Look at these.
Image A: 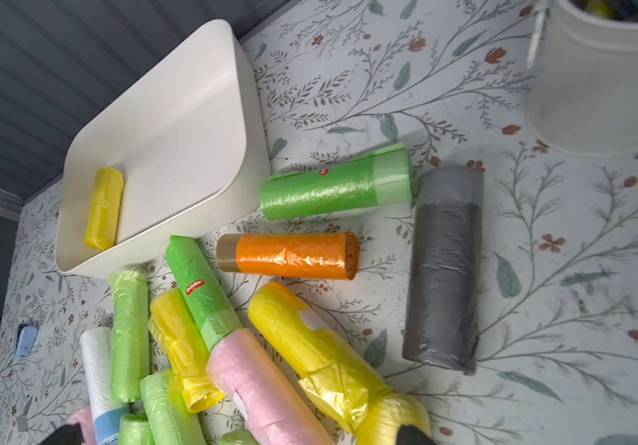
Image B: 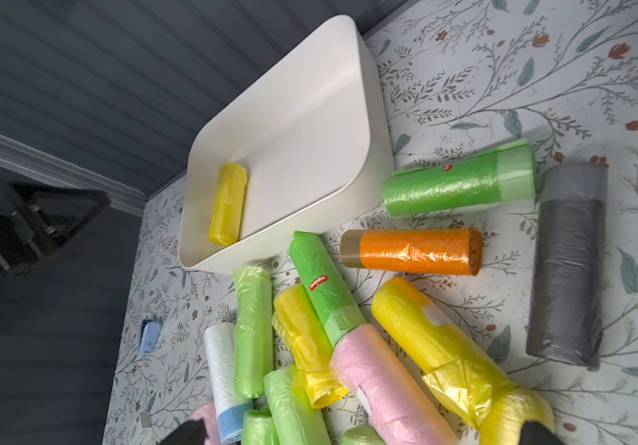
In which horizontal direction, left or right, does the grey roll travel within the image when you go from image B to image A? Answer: Left.
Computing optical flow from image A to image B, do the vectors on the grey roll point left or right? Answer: Right.
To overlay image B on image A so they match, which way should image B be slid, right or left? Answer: Left.
